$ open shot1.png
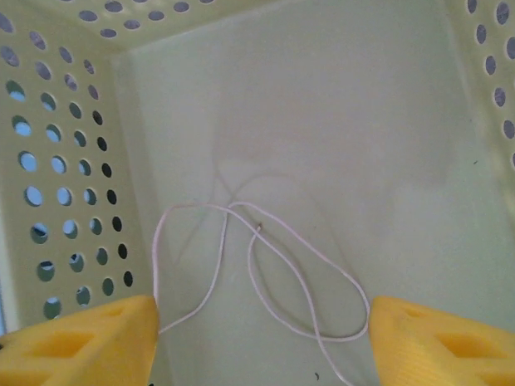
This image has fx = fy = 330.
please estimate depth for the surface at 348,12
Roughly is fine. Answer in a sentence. The camera sees the surface at 348,12 at a depth of 17 centimeters.
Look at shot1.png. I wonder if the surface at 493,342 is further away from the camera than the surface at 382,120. No.
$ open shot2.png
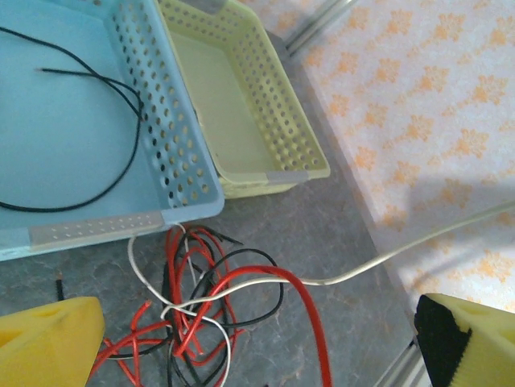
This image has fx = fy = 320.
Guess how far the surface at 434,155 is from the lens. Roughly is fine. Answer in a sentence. From where the picture was taken, the surface at 434,155 is about 61 centimeters away.
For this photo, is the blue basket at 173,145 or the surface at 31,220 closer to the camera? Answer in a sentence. In this photo, of the blue basket at 173,145 and the surface at 31,220, the one closer to the camera is the surface at 31,220.
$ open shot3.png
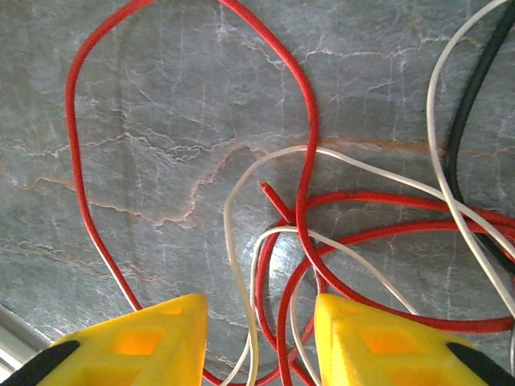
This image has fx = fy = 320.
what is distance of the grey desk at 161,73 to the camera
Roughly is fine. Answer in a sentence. Judging by eye, the grey desk at 161,73 is 13 centimeters from the camera.
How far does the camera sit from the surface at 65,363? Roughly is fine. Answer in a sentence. The camera sees the surface at 65,363 at a depth of 6 centimeters.
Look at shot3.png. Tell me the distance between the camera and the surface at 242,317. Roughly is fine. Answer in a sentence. From where the picture was taken, the surface at 242,317 is about 14 centimeters away.
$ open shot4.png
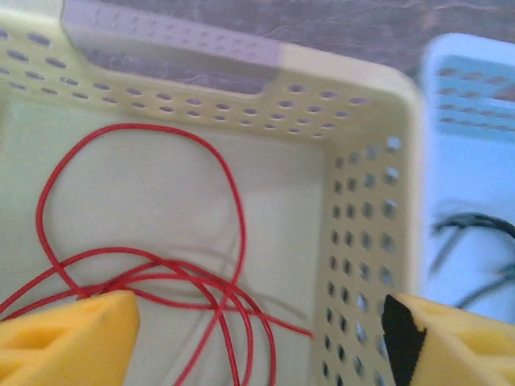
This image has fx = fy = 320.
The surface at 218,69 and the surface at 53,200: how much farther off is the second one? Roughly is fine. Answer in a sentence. Relative to the camera, the surface at 53,200 is deeper than the surface at 218,69 by 5 centimeters.
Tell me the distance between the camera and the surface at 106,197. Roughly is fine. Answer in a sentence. The estimated depth of the surface at 106,197 from the camera is 18 centimeters.
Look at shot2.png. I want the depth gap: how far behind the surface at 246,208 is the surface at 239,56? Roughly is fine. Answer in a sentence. The depth of the surface at 239,56 exceeds that of the surface at 246,208 by 11 centimeters.
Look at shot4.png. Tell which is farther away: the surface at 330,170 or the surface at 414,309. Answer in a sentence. Looking at the surface at 330,170 and the surface at 414,309, the one further back is the surface at 330,170.
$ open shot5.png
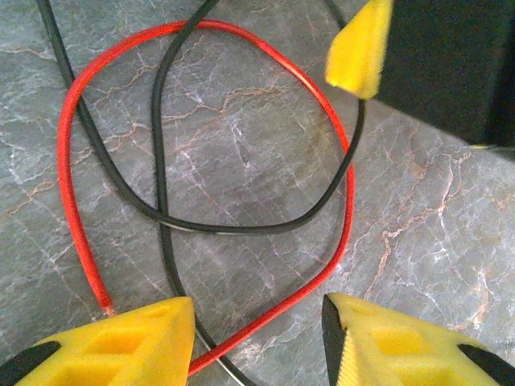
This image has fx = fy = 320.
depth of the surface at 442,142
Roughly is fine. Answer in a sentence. From the viewpoint of this photo, the surface at 442,142 is 19 centimeters away.
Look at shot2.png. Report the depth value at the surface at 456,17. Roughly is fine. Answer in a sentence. The range from the camera to the surface at 456,17 is 58 centimeters.
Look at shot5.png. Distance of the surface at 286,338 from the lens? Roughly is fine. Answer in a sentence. Looking through the camera, the surface at 286,338 is about 12 centimeters away.
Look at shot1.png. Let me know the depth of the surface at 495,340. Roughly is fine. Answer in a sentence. Judging by eye, the surface at 495,340 is 7 centimeters from the camera.
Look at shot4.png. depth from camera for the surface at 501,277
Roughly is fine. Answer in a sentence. The surface at 501,277 lies at roughly 23 centimeters from the camera.
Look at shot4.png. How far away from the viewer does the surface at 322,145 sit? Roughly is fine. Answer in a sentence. The z-distance from the camera to the surface at 322,145 is 20 centimeters.
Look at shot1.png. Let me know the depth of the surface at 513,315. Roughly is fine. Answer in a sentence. The distance from the camera to the surface at 513,315 is 15 centimeters.
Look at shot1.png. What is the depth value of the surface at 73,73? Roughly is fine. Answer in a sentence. In camera coordinates, the surface at 73,73 has a depth of 17 centimeters.
